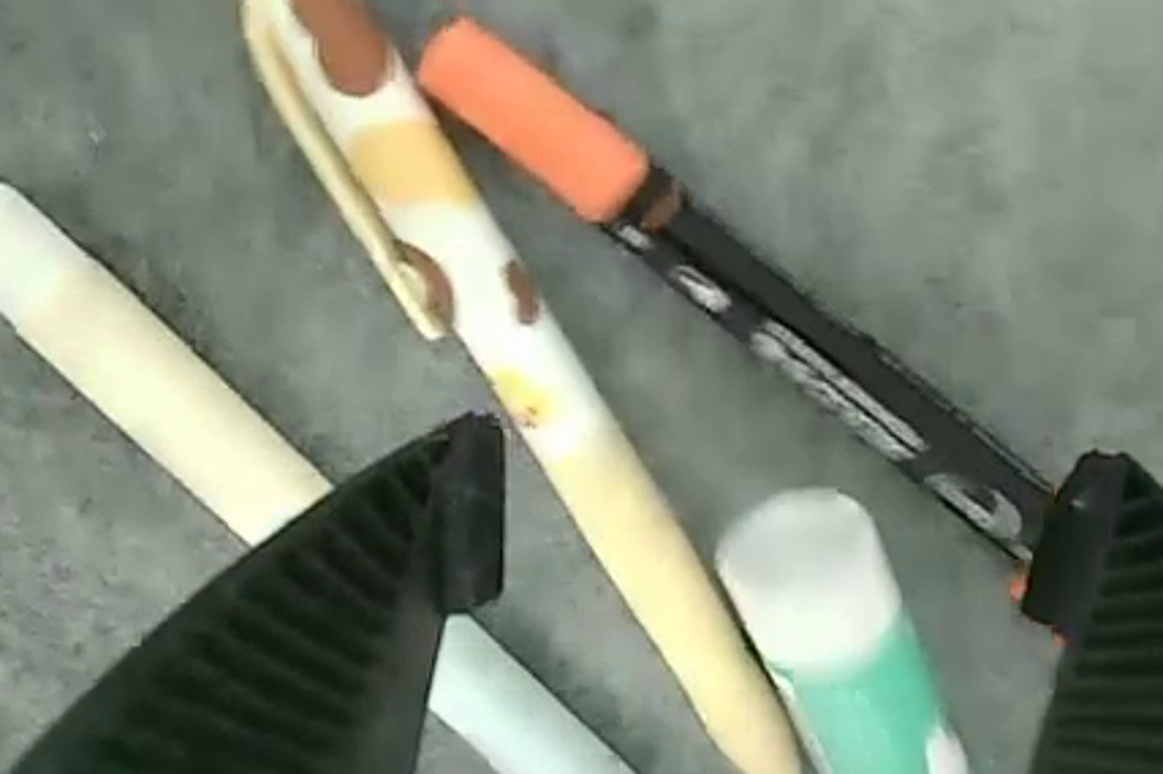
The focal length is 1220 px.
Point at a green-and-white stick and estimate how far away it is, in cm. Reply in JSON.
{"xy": [862, 693], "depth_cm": 15.1}
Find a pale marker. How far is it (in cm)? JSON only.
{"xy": [172, 378], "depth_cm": 14.4}
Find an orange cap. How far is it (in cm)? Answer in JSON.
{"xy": [539, 120], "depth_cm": 13.3}
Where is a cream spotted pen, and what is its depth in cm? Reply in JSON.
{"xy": [455, 286], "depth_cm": 13.7}
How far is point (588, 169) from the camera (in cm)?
13.4
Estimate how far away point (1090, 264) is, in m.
0.149
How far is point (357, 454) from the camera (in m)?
0.155
